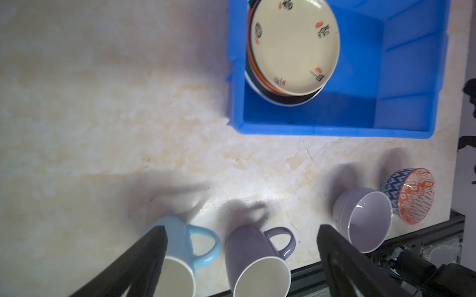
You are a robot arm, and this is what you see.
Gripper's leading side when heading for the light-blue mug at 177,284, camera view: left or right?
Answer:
left
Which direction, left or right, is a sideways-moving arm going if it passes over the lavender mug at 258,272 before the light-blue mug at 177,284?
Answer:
left
